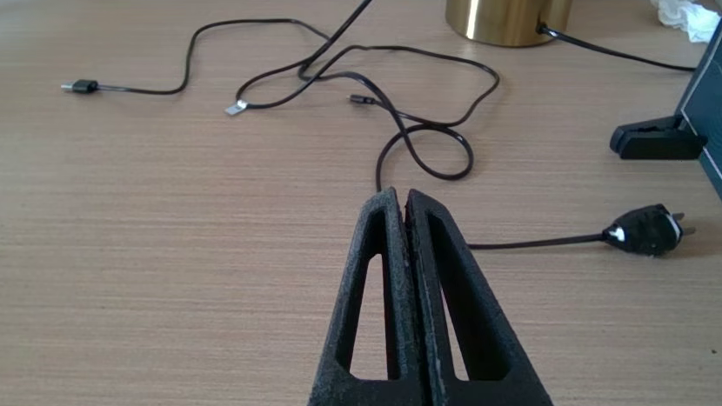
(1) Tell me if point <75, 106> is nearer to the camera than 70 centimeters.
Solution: Yes.
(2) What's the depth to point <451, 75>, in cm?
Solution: 51 centimeters, roughly.
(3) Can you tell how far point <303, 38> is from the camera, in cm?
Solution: Roughly 55 centimeters.
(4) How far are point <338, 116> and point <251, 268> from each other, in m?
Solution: That's roughly 0.17 meters.
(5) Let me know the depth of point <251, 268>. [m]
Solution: Roughly 0.35 meters.
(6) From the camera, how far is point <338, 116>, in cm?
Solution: 46 centimeters from the camera.
